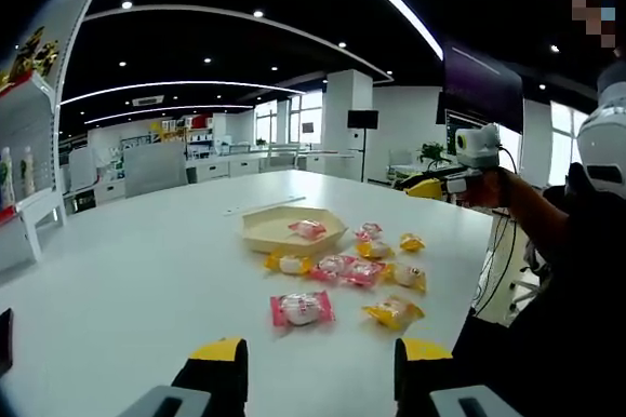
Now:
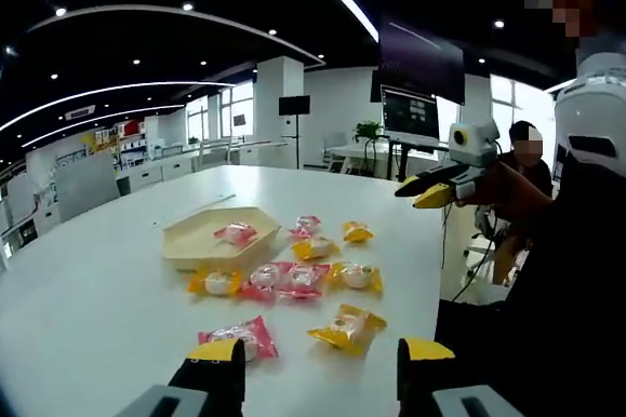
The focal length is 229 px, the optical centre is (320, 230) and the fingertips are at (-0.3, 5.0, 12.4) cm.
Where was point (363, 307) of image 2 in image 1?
[408, 300]
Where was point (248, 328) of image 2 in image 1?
[314, 297]
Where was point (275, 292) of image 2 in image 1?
[338, 277]
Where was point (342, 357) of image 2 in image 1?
[385, 331]
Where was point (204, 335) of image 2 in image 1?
[277, 298]
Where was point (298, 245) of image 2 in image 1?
[361, 246]
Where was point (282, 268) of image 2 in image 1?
[346, 260]
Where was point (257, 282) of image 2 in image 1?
[325, 267]
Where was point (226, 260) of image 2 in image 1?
[300, 247]
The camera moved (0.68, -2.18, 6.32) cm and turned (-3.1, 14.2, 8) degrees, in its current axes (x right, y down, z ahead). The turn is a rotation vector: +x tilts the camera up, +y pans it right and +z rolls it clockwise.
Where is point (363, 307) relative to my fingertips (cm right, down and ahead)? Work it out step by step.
Match in image 1: (408, 300)
Lens distortion: small
Corrected for the turn = (408, 300) rotated by (3.1, -14.2, -8) degrees = (354, 275)
Parallax in y = 275 − 307 = -32 px
Pixels from centre = 275 − 230 = 45 px
Depth = (focal length × move down − pixels from centre × move ahead) ÷ parallax = (229 × (-2.18) − 45 × 6.32) ÷ (-32) = (-499.22 − 284.4) ÷ (-32) = -783.62 ÷ (-32) = 24.5 cm
Right of the camera ≈ 4.9 cm
Down from the camera ≈ 8.8 cm
Offset = (right, down, depth) − fingertips = (4.9, 8.8, 24.5) − (-0.3, 5.0, 12.4) = (5.2, 3.8, 12.1) cm
Between the fingers? no
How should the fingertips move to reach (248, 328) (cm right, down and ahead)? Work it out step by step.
Match in image 1: (314, 297)
Lens distortion: too large to triangulate
Depth by eye ≈ 18.3 cm
Right of the camera ≈ -6.4 cm
Down from the camera ≈ 8.8 cm
Offset = (right, down, depth) − fingertips = (-6.4, 8.8, 18.3) − (-0.3, 5.0, 12.4) = (-6.1, 3.8, 5.9) cm
Between the fingers? no
